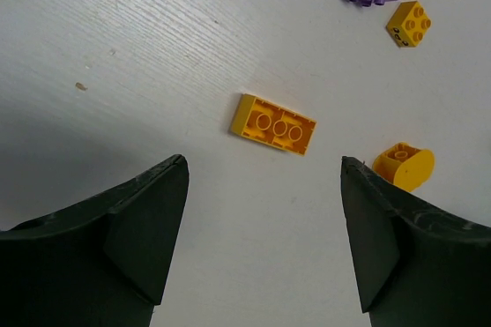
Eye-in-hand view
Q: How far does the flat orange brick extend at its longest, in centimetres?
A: 6.9
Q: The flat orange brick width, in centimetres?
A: 3.3
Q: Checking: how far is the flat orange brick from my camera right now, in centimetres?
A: 27.4
